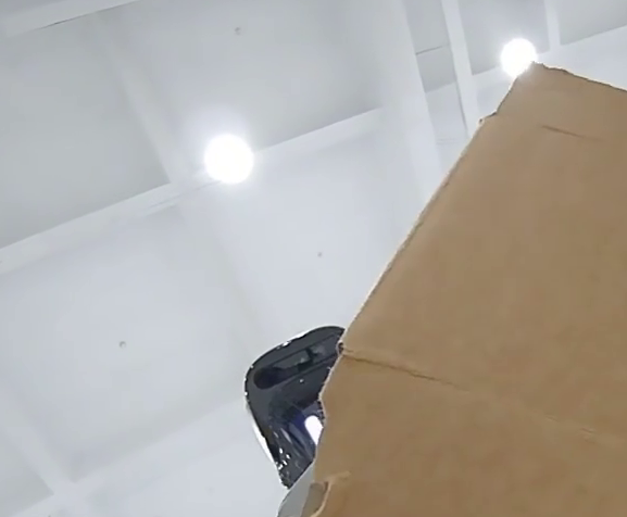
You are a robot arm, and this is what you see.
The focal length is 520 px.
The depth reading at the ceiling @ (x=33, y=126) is 12.5 ft.
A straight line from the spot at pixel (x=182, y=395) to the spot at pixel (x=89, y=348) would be 2.4 ft long.
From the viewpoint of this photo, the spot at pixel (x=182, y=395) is 14.1 ft away.
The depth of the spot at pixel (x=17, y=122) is 12.4 ft.
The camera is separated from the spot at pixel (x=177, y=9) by 12.6 ft.
